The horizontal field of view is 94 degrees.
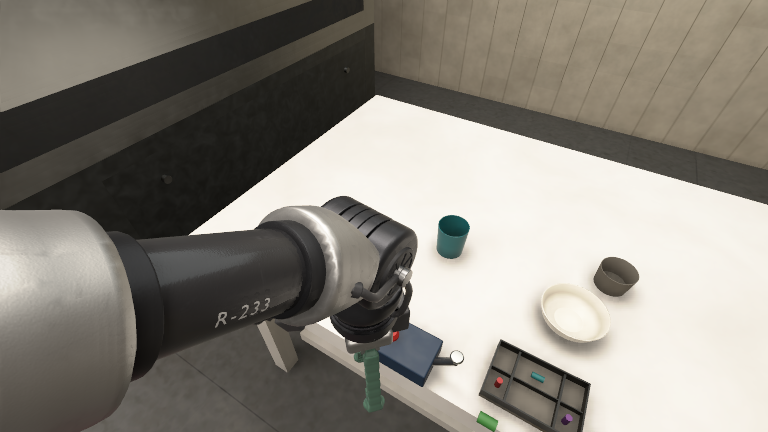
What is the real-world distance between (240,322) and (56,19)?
1.365 metres

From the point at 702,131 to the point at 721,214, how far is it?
2.247 m

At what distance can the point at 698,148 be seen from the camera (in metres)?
2.808

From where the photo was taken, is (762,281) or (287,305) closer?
(287,305)

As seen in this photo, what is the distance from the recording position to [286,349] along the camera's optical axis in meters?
1.486

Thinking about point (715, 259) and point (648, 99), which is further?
point (648, 99)

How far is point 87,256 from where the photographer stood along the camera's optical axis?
4.30 inches

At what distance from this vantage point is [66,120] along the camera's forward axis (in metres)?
1.135

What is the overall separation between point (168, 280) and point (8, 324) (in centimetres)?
5.0

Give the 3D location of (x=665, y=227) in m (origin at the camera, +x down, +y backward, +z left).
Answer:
(0.033, -1.047, -0.819)

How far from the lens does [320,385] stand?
1.543 metres

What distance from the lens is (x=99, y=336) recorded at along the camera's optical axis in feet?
0.344

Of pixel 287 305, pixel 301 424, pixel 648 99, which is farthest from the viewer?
pixel 648 99

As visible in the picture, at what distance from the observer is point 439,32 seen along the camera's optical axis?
329.9 cm

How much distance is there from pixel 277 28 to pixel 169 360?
1611 millimetres

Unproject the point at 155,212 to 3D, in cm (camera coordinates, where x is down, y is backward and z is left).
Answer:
(-1.5, -151.4, 96.1)

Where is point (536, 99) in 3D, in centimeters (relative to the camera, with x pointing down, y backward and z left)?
(-104.0, -321.4, -136.2)

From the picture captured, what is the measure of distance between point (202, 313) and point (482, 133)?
1388 mm

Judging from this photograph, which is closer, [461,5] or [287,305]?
[287,305]

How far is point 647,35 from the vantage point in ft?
8.391

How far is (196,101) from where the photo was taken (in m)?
1.492

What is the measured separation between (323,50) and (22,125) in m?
1.404

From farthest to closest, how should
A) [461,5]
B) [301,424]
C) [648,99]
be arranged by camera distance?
[461,5], [648,99], [301,424]
